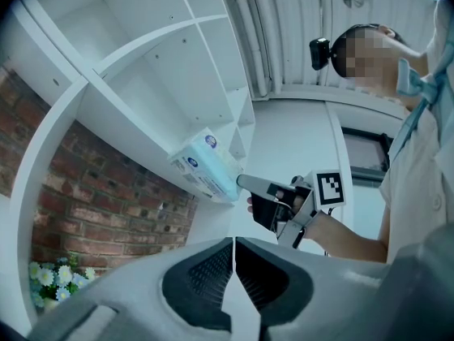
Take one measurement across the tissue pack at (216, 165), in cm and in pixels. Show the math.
Actual span ≈ 8.4 cm
Opposite edges: (194, 185), (230, 153)
Apparent span = √((230 − 194)² + (185 − 153)²) = 48 px
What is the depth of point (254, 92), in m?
1.265
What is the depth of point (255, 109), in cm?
149.6
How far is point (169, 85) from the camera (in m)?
0.394
